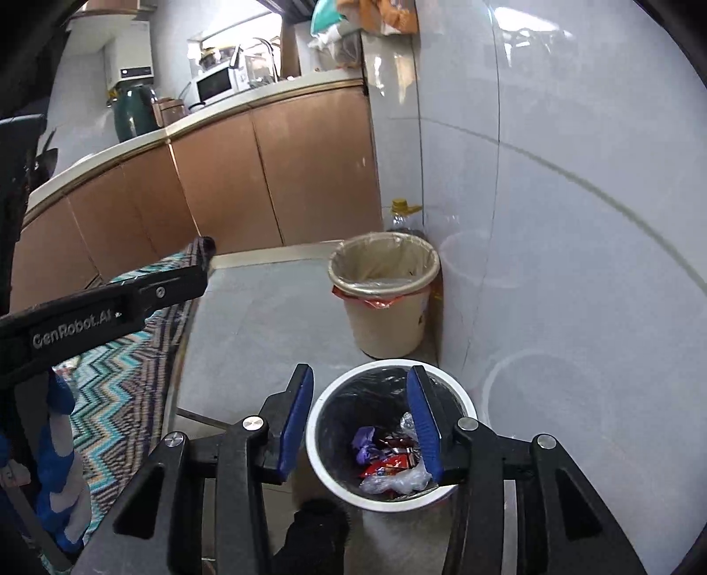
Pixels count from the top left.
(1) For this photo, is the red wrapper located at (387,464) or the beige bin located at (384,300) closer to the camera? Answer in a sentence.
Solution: Out of the red wrapper located at (387,464) and the beige bin located at (384,300), closest to the camera is the red wrapper.
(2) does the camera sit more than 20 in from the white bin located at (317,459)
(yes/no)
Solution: No.
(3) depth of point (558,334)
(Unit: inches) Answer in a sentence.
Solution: Looking through the camera, point (558,334) is about 6.3 in away.
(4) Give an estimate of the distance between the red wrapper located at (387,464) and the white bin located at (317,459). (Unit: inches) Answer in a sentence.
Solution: Measured point to point, the red wrapper located at (387,464) and the white bin located at (317,459) are 6.4 in apart.
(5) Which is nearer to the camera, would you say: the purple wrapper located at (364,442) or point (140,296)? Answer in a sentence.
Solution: When the purple wrapper located at (364,442) and point (140,296) are compared by distance to the camera, the closer is point (140,296).
